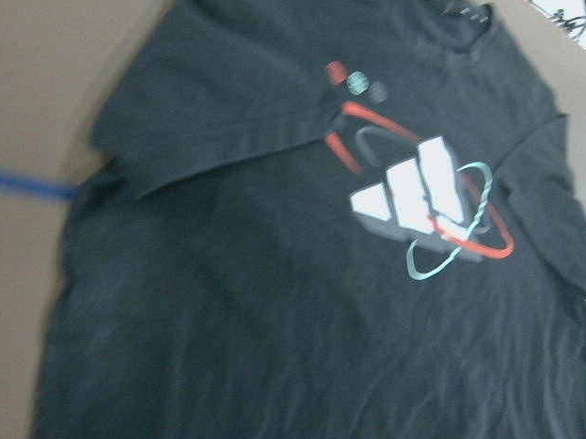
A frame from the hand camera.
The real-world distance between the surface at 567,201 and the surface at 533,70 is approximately 16.9 centimeters.
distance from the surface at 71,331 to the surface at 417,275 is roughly 26.3 centimeters
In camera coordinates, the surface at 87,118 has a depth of 24.9 centimeters.
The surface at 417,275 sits 37.0 centimeters from the camera.
